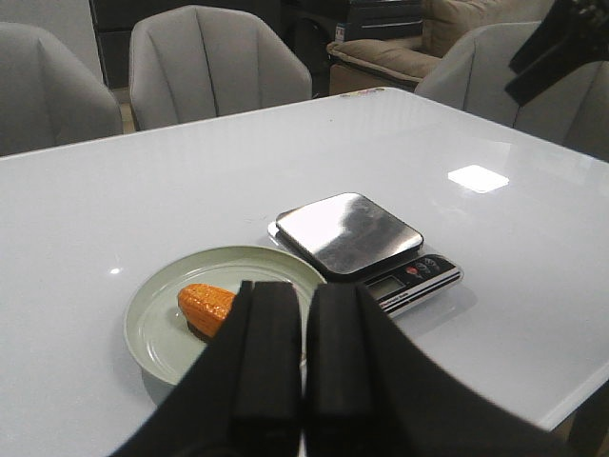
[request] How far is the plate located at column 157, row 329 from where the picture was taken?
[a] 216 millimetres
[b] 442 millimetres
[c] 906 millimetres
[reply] b
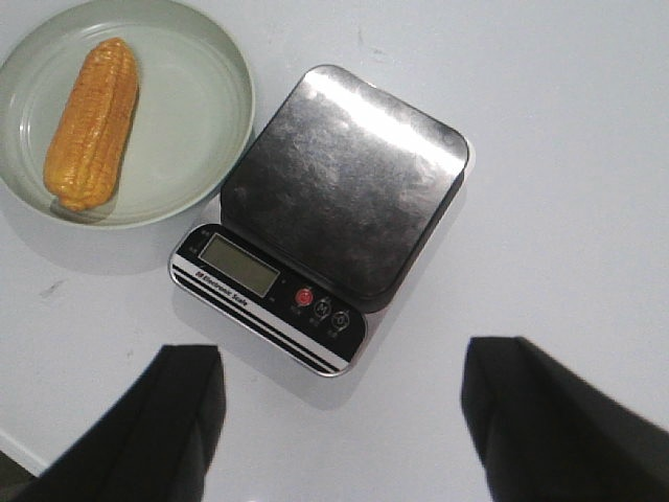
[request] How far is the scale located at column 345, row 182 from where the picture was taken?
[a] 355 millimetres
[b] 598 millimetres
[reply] a
